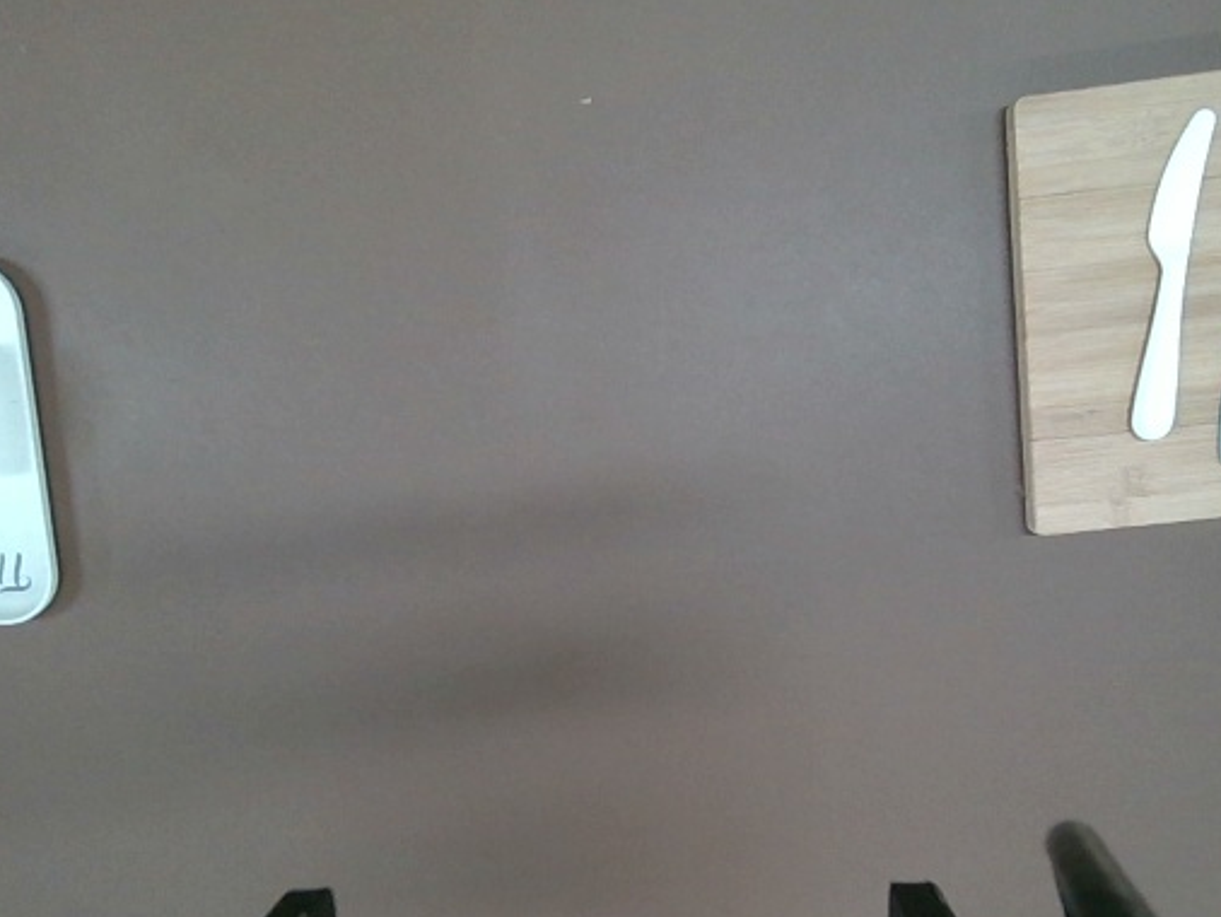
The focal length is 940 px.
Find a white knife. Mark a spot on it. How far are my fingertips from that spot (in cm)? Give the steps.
Where the fingertips would meet: pixel (612, 898), depth ~ 16.4 cm
White knife: pixel (1176, 206), depth ~ 49.8 cm
Ahead = object depth - fingertip depth = 49.8 - 16.4 = 33.4 cm
Right of the fingertips ~ 28.1 cm
Down from the fingertips ~ -25.0 cm
Total distance = sqrt(ahead**2 + right**2 + down**2) = sqrt(33.4**2 + 28.1**2 + (-25.0)**2) = 50.3 cm
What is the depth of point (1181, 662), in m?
0.560
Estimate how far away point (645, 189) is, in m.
0.523
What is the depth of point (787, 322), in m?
0.533
